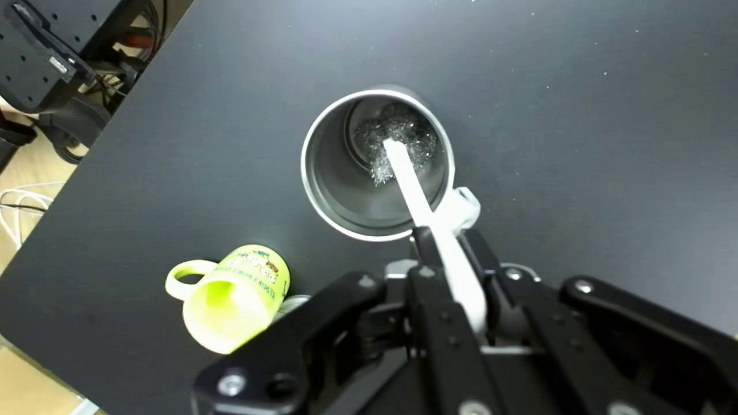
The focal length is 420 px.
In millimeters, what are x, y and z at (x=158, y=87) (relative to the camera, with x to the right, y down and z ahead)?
(-230, -132, 458)

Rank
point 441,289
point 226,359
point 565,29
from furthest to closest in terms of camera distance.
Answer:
point 565,29
point 441,289
point 226,359

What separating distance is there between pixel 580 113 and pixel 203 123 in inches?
15.79

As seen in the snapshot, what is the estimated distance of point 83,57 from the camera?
456mm

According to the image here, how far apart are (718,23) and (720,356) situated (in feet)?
1.494

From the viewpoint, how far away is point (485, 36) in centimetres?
42.2

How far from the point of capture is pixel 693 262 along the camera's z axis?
47.5 centimetres

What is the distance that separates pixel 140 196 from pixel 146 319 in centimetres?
16.5

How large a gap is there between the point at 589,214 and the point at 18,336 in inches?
28.96

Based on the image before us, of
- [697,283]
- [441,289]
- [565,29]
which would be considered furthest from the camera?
[697,283]

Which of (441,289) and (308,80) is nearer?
(441,289)

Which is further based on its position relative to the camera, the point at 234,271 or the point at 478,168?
the point at 478,168

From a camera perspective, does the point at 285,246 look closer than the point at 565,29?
No

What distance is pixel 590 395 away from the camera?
0.073 metres

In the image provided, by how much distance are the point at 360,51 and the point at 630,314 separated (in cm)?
38.5

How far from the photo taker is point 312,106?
1.484ft

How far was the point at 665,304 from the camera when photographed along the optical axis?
1.615 ft

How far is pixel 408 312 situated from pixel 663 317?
0.065 meters

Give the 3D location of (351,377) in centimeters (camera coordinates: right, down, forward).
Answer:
(-0.5, 4.6, 11.6)

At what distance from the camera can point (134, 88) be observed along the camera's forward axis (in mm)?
460

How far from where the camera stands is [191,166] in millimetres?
481

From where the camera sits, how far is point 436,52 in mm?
429

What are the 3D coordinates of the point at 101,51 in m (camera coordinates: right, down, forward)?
(-0.299, -0.176, 0.470)
